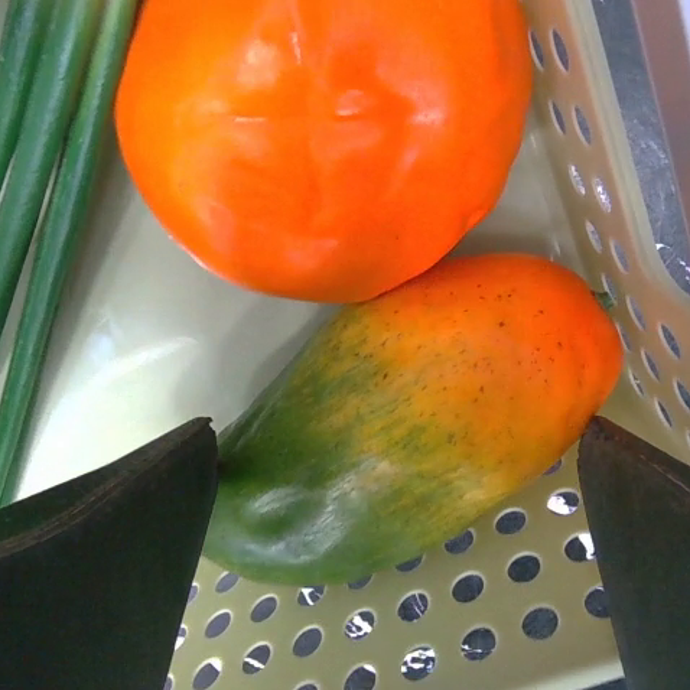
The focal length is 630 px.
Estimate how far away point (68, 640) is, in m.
0.08
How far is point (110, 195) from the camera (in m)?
0.16
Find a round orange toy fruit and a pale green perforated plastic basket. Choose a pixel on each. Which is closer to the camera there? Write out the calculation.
Round orange toy fruit: at (321, 113), depth ≈ 10.5 cm
Pale green perforated plastic basket: at (172, 347), depth ≈ 17.8 cm
Depths: 10.5 < 17.8
Closer to the camera: round orange toy fruit
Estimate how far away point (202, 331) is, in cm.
17.6
